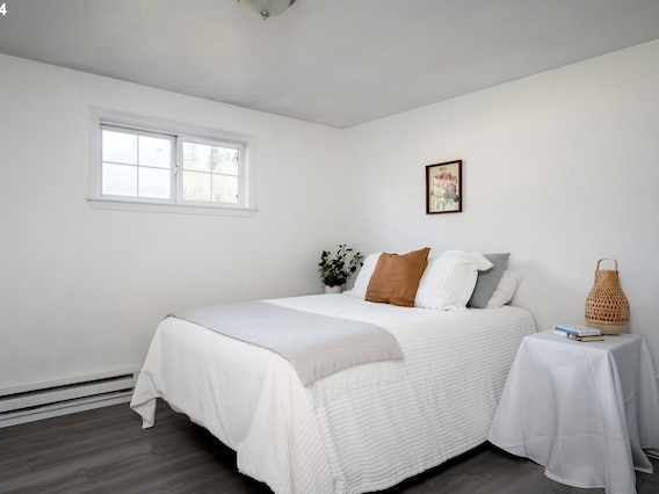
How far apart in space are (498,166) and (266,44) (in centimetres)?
190

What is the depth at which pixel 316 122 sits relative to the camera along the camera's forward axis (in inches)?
176

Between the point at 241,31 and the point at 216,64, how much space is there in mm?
546

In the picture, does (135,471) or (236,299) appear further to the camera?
(236,299)

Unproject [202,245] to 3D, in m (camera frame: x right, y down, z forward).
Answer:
(-1.08, -0.01, 3.72)

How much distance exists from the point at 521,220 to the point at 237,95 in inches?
96.1

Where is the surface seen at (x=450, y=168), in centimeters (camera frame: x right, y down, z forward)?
(100, -65, 366)

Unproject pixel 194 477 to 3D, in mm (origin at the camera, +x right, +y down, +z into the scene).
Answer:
(-673, 1145, 2182)

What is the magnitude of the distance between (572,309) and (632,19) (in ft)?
5.64

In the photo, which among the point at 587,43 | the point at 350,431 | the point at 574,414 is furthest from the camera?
the point at 587,43

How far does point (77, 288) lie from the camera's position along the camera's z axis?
3117 millimetres

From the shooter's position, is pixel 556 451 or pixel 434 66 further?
pixel 434 66

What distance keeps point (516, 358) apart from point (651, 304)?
886 mm

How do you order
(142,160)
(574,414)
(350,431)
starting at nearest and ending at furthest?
(350,431)
(574,414)
(142,160)

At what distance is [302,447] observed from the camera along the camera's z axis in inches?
66.9

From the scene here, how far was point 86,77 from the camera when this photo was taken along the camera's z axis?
315 cm

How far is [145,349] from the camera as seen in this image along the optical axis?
11.2 ft

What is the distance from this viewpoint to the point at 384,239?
4.25 meters

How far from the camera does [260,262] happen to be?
4.09m

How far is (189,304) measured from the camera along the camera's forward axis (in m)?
3.64

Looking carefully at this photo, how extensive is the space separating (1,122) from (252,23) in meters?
1.82

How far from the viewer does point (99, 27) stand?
2.47m

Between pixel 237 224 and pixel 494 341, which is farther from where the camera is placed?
pixel 237 224
